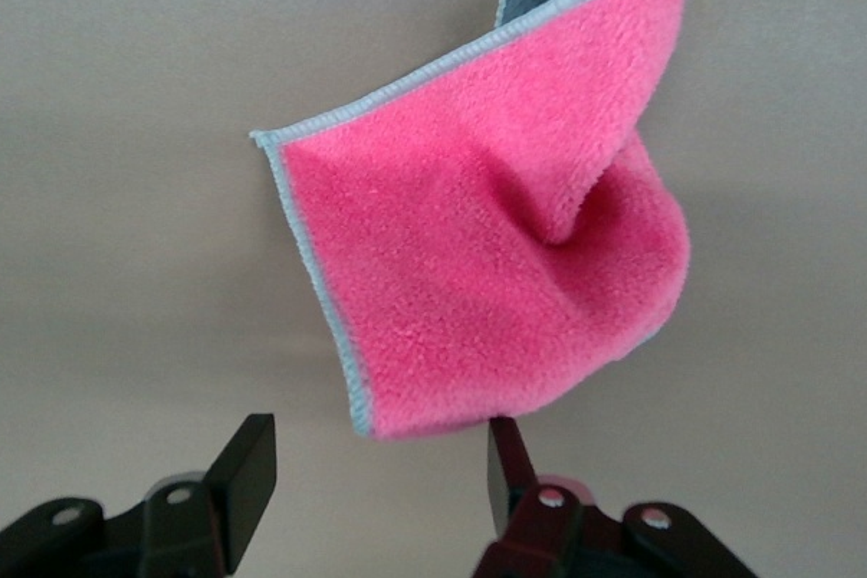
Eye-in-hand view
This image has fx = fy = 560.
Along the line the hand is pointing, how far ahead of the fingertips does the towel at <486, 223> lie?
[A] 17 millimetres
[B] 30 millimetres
B
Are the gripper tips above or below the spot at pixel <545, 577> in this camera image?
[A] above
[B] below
A
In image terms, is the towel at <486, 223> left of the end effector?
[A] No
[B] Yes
A
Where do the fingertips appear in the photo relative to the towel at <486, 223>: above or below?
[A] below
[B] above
A
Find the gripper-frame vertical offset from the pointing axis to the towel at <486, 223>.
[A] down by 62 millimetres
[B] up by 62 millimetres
B
